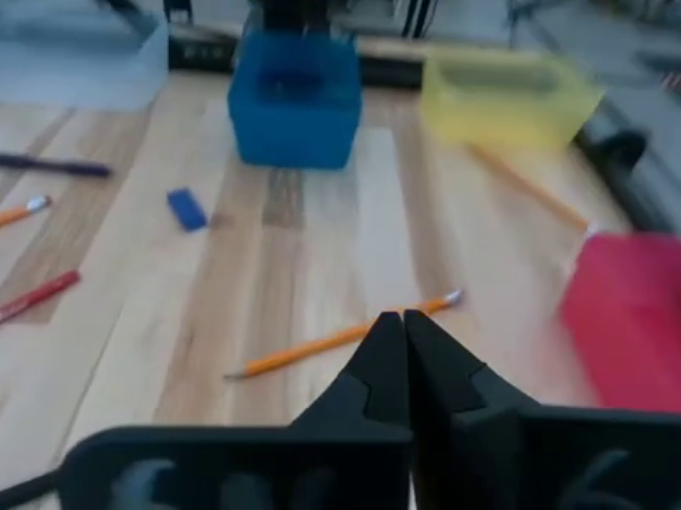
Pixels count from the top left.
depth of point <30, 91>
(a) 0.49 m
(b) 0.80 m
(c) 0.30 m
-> (a)
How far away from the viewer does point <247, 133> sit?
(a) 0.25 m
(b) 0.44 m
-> (b)
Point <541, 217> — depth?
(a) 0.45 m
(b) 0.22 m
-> (a)
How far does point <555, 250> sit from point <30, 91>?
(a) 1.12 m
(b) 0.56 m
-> (b)
